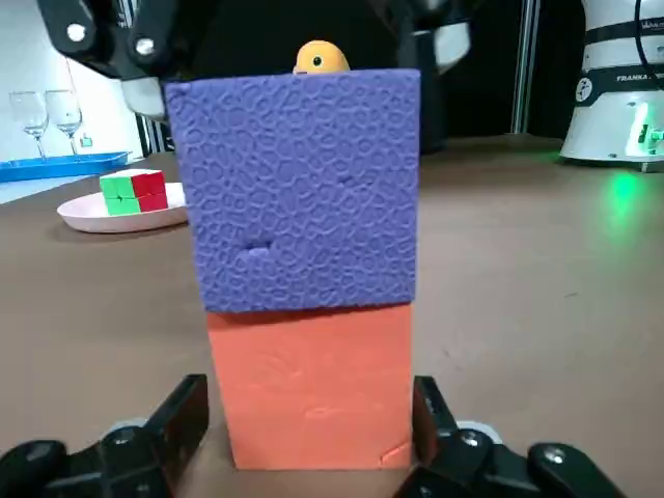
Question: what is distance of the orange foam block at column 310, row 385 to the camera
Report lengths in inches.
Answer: 5.0 in or so.

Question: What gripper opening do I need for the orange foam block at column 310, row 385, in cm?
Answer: Best guess: 6.1 cm.

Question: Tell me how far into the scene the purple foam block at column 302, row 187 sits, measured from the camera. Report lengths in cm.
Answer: About 10.7 cm from the camera.

